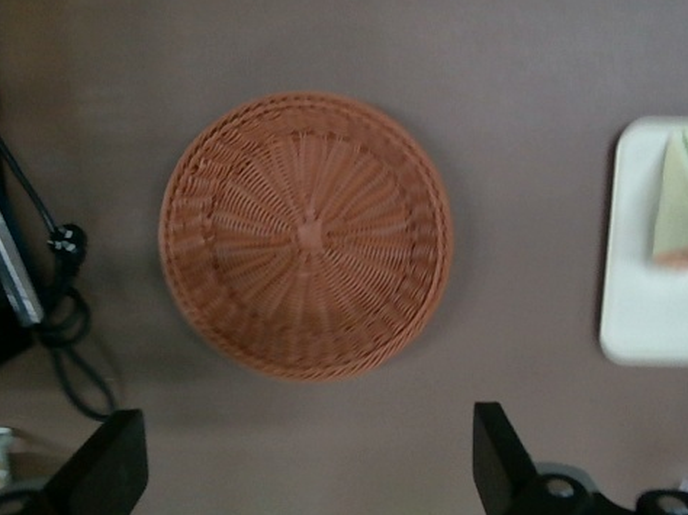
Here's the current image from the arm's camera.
Along the camera's viewing axis, the basket at pixel <308, 215> is 60.0 cm out.
From the image, the width of the basket at pixel <308, 215> is estimated at 29.1 cm.
